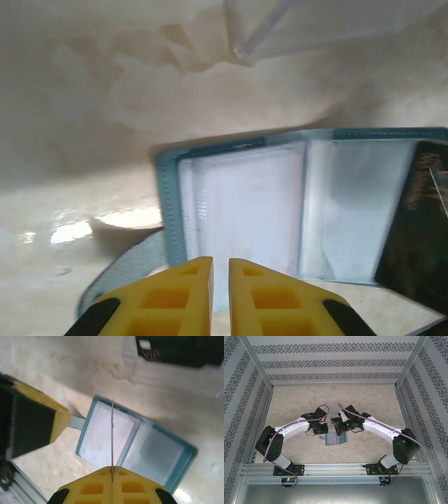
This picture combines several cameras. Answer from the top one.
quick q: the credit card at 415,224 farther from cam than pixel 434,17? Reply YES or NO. NO
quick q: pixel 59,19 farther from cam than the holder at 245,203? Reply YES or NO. NO
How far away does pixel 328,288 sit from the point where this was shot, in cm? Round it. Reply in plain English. Pixel 328,288 has a depth from the camera of 21 cm.
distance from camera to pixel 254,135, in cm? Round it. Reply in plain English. In camera coordinates, pixel 254,135 has a depth of 15 cm.
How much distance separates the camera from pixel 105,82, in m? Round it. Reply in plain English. In camera coordinates, pixel 105,82 has a depth of 0.11 m.
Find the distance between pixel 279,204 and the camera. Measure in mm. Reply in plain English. Looking through the camera, pixel 279,204 is about 152 mm away.
